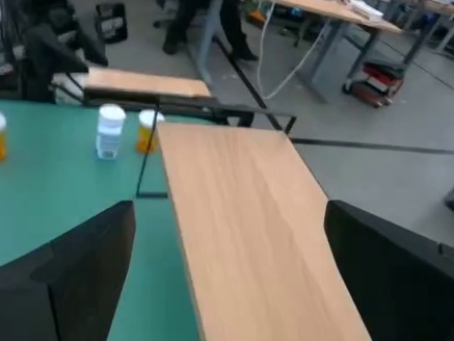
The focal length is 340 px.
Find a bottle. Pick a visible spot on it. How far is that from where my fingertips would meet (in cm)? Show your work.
Where the fingertips would meet: at (229, 212), depth ≈ 10.9 cm
Bottle: at (110, 112), depth ≈ 52.7 cm
Ahead = object depth - fingertip depth = 52.7 - 10.9 = 41.8 cm
Right of the fingertips ≈ -14.6 cm
Down from the fingertips ≈ -8.5 cm
Distance = √(ahead² + right² + down²) = √(41.8² + (-14.6)² + (-8.5)²) = 45.1 cm
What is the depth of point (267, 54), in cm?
340.9
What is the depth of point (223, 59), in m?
3.074
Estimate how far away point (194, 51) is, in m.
2.936
